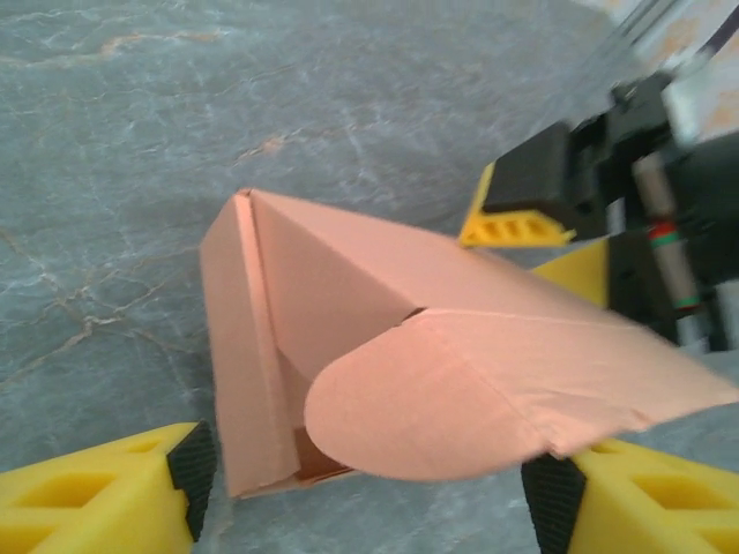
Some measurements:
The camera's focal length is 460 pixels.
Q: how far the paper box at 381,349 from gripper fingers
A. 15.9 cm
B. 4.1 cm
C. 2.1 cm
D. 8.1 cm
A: C
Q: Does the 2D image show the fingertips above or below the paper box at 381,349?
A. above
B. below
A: B
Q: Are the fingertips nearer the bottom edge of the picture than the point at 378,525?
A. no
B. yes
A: A
